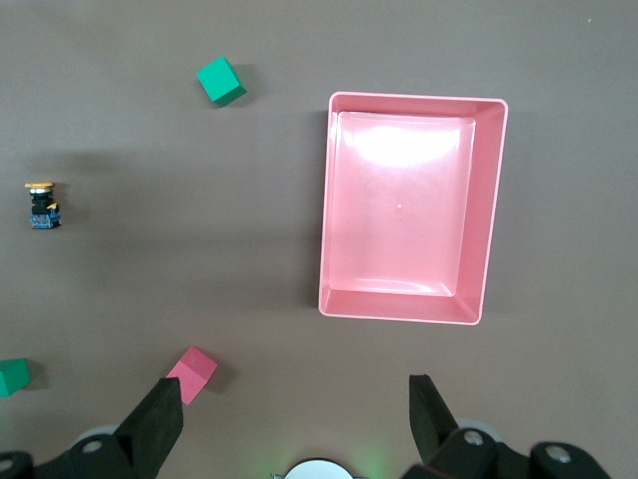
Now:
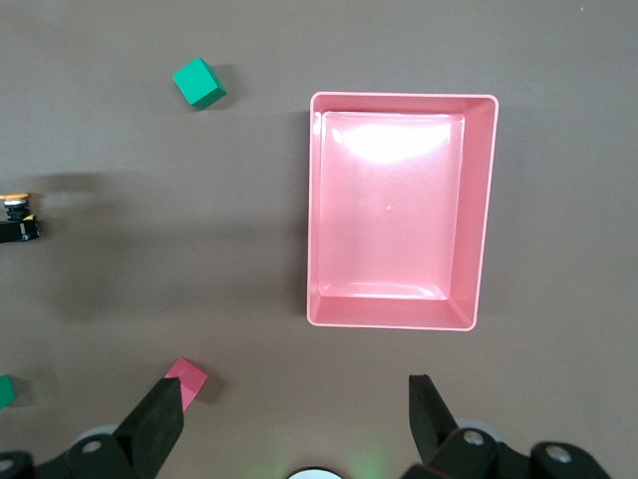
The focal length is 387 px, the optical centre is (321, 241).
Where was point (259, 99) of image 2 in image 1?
[278, 98]
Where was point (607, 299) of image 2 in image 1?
[609, 301]
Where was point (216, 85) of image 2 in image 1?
[238, 83]
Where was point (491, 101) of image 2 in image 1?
[502, 105]
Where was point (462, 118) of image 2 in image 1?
[472, 121]
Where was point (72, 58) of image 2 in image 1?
[100, 54]
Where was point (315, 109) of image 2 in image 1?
[333, 108]
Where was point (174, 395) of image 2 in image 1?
on the gripper
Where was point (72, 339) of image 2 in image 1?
[87, 325]
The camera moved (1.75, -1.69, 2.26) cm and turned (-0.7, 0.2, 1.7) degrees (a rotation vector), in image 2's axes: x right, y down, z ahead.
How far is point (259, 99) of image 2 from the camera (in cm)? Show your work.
Match in image 1: (278, 98)
Lens distortion: small
With the camera's turn undone = (278, 98) rotated by (0.7, -0.2, -1.7) degrees = (272, 94)
Shift in x = 272 - 259 = 13 px
Pixels from centre = 272 - 321 = -49 px
Depth = (focal length * move right - pixels from centre * move ahead) / shift = (387 * 1.75 - (-49) * 2.26) / 13 = (677.25 - (-110.74)) / 13 = 787.99 / 13 = 60.6 cm
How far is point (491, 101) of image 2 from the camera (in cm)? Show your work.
Match in image 1: (502, 105)
Lens distortion: small
With the camera's turn undone = (502, 105) rotated by (0.7, -0.2, -1.7) degrees = (497, 95)
Shift in x = 497 - 491 = 6 px, too small to triangulate
Depth by eye: about 48.5 cm
